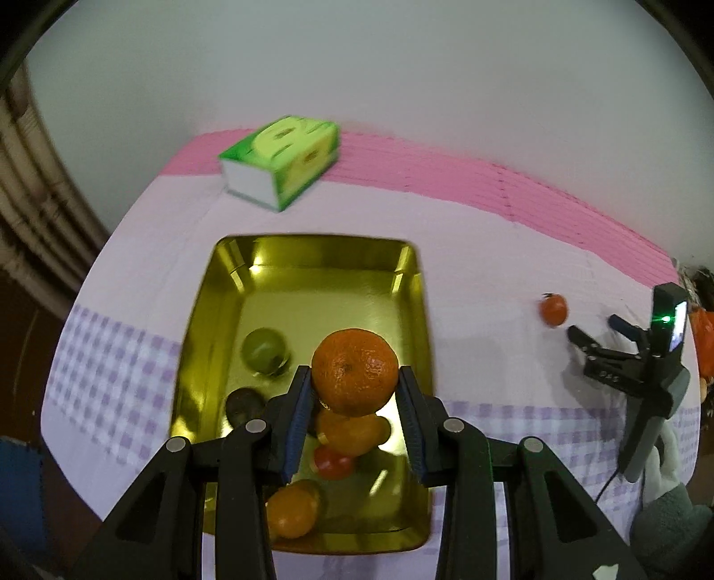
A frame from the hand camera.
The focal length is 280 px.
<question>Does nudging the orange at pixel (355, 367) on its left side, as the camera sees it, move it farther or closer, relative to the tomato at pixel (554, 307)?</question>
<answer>Closer</answer>
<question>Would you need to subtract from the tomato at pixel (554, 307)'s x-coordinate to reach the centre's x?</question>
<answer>Yes</answer>
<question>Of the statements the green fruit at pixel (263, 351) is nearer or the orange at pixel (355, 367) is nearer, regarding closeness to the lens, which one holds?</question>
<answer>The orange is nearer</answer>
